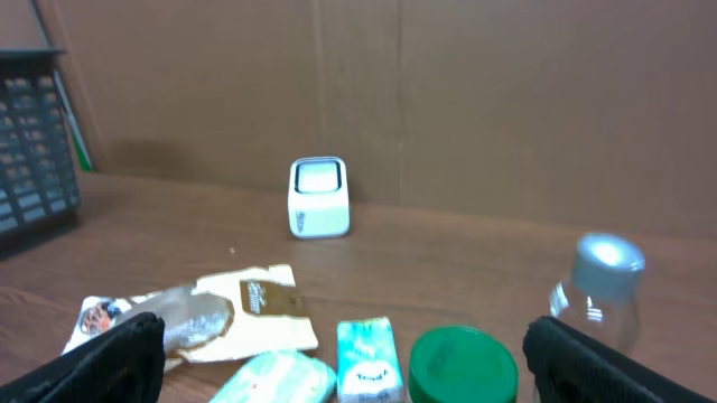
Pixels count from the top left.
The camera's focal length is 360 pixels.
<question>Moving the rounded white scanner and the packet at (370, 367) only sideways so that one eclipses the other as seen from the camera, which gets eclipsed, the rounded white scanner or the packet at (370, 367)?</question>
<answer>The rounded white scanner</answer>
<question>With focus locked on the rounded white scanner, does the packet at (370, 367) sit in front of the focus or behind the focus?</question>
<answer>In front of the focus</answer>
